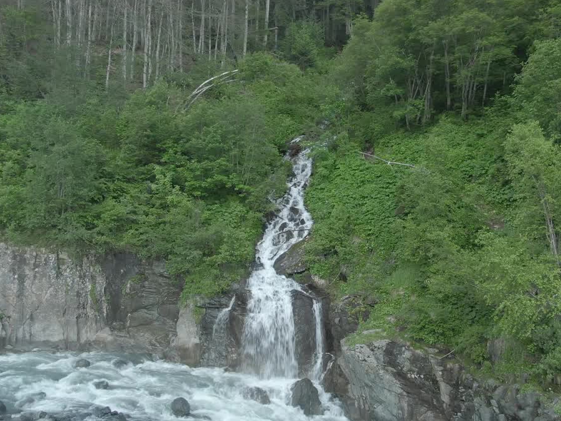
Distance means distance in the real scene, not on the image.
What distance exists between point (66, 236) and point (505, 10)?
1855cm

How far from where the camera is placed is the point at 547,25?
57.1ft

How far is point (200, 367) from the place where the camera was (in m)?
15.4

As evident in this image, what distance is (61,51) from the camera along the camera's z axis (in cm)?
2452

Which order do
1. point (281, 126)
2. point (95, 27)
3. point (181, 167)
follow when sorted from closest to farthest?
point (181, 167), point (281, 126), point (95, 27)

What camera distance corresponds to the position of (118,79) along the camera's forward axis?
24.8 metres

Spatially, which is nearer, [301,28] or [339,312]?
[339,312]

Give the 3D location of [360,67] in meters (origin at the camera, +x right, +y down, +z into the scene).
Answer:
(3.89, -6.90, 22.34)

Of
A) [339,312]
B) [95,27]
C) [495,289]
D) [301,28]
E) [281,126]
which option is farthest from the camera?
[301,28]

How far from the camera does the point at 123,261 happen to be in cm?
1661

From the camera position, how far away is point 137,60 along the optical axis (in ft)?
89.3

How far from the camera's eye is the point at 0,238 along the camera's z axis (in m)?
16.4

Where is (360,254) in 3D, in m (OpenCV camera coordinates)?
(2.72, 1.48, 15.63)

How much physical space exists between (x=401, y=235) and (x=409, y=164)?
410 cm

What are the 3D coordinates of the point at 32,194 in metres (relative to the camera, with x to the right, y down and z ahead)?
(-8.63, -0.55, 16.50)

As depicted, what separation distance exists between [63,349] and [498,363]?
536 inches

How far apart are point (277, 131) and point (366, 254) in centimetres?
918

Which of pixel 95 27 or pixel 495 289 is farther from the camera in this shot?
pixel 95 27

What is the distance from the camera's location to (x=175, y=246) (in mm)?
16063

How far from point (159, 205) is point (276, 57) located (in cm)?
1819

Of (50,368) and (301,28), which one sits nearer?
(50,368)

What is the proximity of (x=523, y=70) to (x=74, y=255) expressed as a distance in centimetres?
1657

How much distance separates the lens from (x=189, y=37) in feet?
107
